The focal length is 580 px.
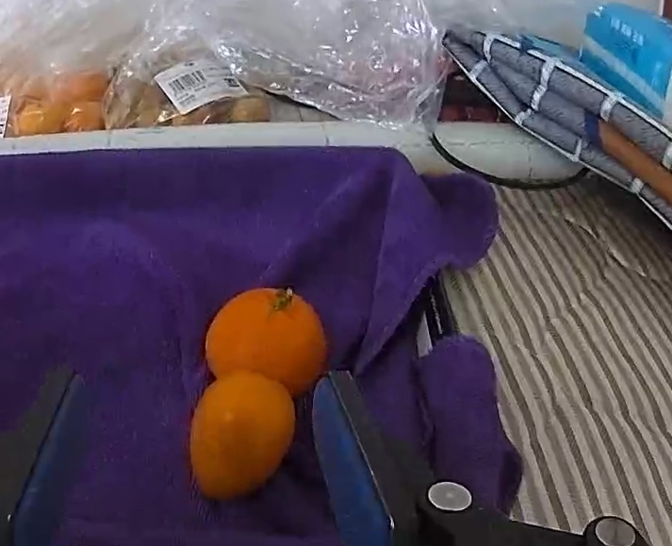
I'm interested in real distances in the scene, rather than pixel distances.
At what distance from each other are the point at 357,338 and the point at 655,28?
312 millimetres

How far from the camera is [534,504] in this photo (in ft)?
0.62

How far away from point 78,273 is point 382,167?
0.16 m

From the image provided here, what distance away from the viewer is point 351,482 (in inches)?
3.33

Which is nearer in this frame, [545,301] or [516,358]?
[516,358]

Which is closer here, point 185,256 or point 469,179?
point 185,256

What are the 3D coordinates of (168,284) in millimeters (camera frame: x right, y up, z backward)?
(-73, -5, -248)

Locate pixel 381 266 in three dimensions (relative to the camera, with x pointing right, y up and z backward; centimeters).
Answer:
(2.0, 0.3, -25.0)

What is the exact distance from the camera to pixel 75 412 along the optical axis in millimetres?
94

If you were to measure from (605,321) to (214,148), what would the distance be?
215 millimetres

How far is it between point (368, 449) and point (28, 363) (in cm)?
18.2

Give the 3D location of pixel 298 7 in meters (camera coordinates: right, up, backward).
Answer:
(-0.018, 0.165, -0.337)

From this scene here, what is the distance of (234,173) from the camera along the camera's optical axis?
288 mm

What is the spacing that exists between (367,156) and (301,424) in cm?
14.4

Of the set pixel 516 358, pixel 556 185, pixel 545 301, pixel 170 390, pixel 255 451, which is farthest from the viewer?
pixel 556 185

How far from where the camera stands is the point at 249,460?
16.7 centimetres

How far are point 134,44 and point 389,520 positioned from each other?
37.8 cm

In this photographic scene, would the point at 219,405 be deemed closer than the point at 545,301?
Yes

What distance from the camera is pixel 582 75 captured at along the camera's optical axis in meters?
0.29

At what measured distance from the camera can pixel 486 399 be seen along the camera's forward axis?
0.18 meters

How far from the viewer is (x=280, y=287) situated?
0.25 m

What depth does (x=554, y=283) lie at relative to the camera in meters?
0.28

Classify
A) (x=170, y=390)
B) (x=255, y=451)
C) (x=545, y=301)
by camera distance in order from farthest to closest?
(x=545, y=301) → (x=170, y=390) → (x=255, y=451)
